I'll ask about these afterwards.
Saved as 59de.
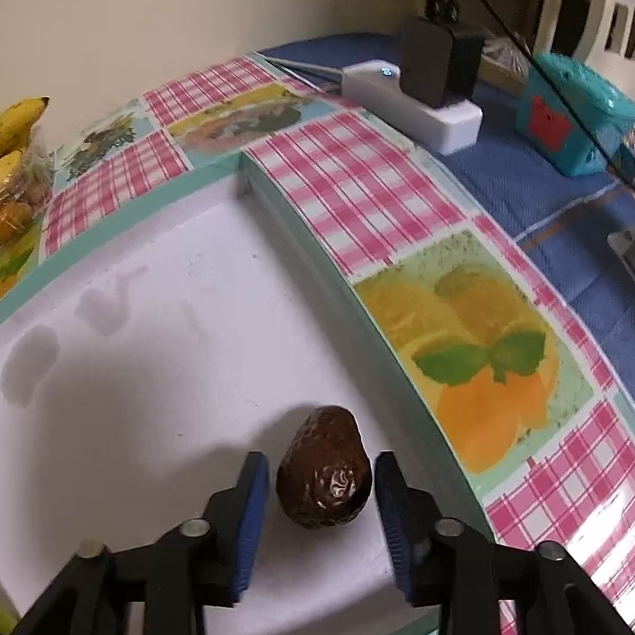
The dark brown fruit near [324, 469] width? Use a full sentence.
The dark brown fruit near [324, 469] has a width of 32 mm.
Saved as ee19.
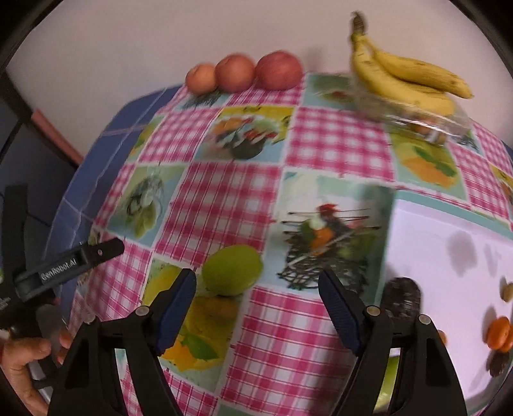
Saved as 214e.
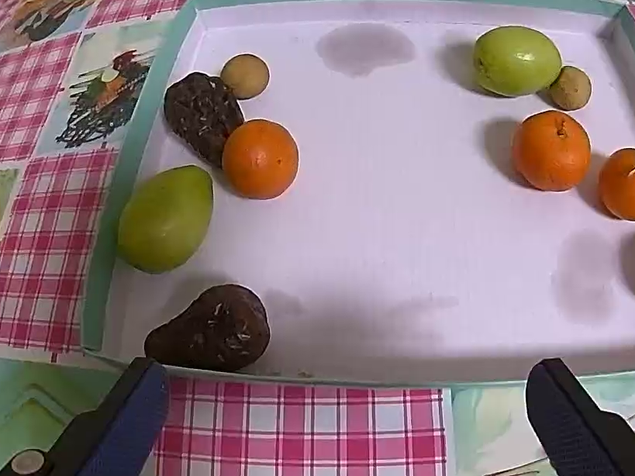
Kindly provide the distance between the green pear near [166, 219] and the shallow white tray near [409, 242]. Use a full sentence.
distance from the green pear near [166, 219] to the shallow white tray near [409, 242] is roughly 106 mm
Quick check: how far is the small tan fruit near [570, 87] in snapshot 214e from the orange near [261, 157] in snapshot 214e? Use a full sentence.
The distance separating the small tan fruit near [570, 87] in snapshot 214e and the orange near [261, 157] in snapshot 214e is roughly 166 mm.
